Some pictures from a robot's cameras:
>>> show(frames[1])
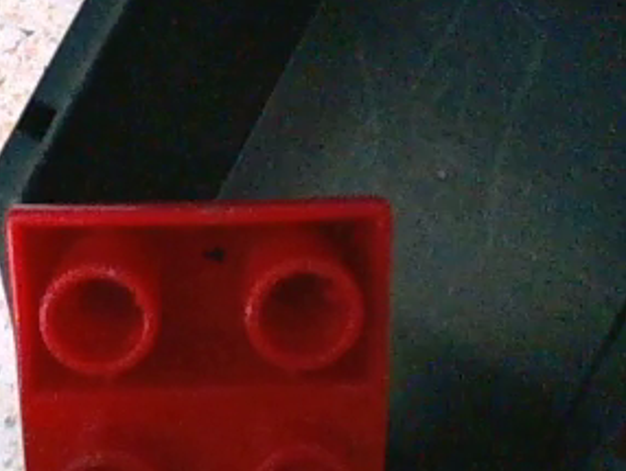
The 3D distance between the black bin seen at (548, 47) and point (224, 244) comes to 15.8 centimeters.
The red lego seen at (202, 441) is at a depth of 7.2 centimeters.
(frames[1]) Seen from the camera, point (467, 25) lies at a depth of 21.5 centimeters.
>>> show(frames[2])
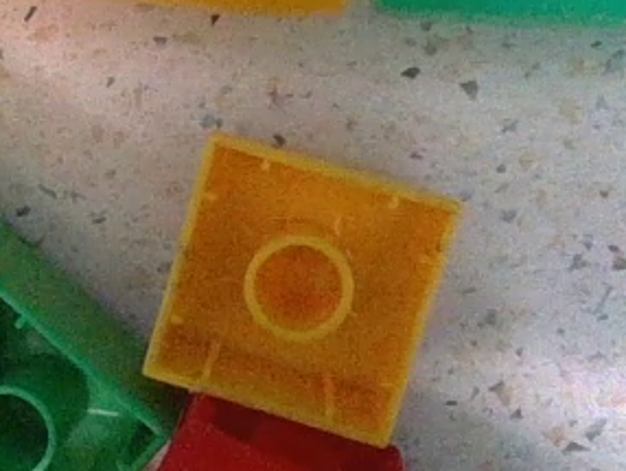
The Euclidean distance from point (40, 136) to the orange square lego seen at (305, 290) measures 4.8 centimeters.
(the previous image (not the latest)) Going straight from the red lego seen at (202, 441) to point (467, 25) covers 16.6 centimeters.
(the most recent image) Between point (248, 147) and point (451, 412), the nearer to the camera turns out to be point (248, 147).
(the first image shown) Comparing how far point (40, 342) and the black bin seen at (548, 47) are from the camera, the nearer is point (40, 342).
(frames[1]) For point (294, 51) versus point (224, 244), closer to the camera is point (224, 244).
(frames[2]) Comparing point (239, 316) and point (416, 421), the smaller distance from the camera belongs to point (239, 316).
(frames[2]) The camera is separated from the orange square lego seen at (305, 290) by 10.9 centimeters.
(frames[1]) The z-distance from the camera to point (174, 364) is 7.2 centimeters.
